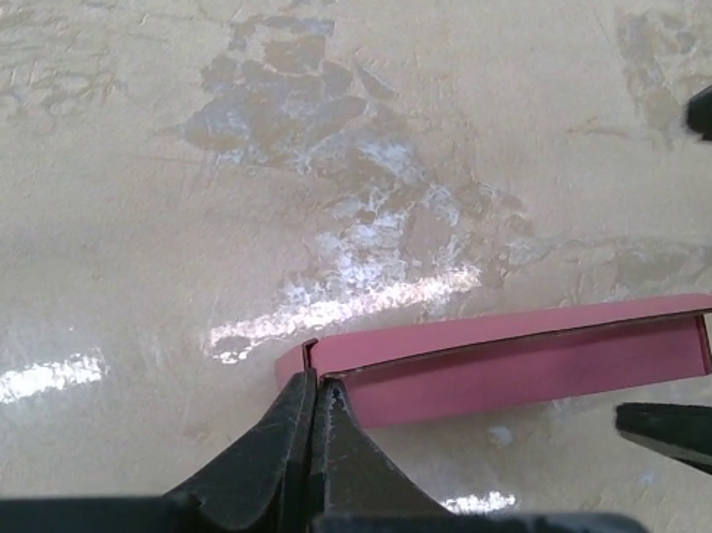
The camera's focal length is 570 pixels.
Query: How far back from point <143, 414> is point <427, 229> along the optical axis?
Result: Seen from the camera, point <427, 229> lies further off than point <143, 414> by about 4.5 cm.
Query: How much distance separates the camera from point <636, 188>?
Result: Relative to the camera, point <636, 188> sits at a depth of 28.7 cm.
Query: What's nearer the camera in this picture, point <175, 477> or point <573, 422>?
Result: From the camera's viewpoint, the closer of point <175, 477> and point <573, 422> is point <175, 477>.
Query: Point <402, 57> or point <144, 383>, farther from camera?
Result: Between point <402, 57> and point <144, 383>, the one lying at greater depth is point <402, 57>.
Query: Between point <573, 422> and point <427, 229>, what's the distance?
Result: The segment joining point <573, 422> and point <427, 229> has a length of 10.6 cm.
Query: How far does point <144, 383> sit from point <636, 188>?
Result: The actual distance between point <636, 188> and point <144, 383> is close to 24.6 cm.
